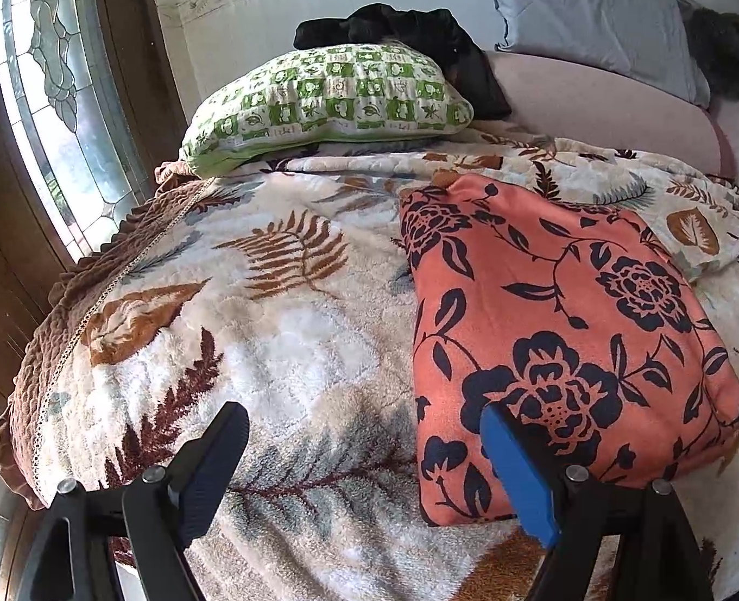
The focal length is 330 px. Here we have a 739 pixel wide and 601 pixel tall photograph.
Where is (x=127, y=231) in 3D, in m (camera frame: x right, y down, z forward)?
(-0.407, -0.122, 0.446)

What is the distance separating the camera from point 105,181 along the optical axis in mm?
663

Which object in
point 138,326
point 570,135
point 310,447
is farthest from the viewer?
point 570,135

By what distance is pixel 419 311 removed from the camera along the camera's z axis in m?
0.185

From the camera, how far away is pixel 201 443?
3.15 inches

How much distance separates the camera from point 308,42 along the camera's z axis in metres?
0.493

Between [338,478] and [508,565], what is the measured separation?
0.102 metres

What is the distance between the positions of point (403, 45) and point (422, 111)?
0.200 metres

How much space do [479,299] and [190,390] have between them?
0.197 m

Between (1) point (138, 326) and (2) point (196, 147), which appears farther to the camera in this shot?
(2) point (196, 147)

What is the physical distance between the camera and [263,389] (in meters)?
0.202

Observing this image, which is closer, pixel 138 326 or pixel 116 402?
pixel 116 402

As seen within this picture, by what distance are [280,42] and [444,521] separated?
113.4cm

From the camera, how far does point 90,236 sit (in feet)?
2.114

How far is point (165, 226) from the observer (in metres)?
0.426

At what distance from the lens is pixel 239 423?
10.1cm

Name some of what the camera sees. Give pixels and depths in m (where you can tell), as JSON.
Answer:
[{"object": "green checked pillow", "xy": [330, 99], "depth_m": 0.453}, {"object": "grey pillow", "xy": [590, 18]}, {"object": "black garment", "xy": [405, 35], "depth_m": 0.518}, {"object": "stained-glass window", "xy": [52, 104]}, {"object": "leaf-patterned blanket", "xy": [277, 323], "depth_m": 0.242}, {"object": "pink headboard", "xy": [595, 104], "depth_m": 0.479}]

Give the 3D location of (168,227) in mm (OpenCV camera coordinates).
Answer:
(-297, -111, 422)
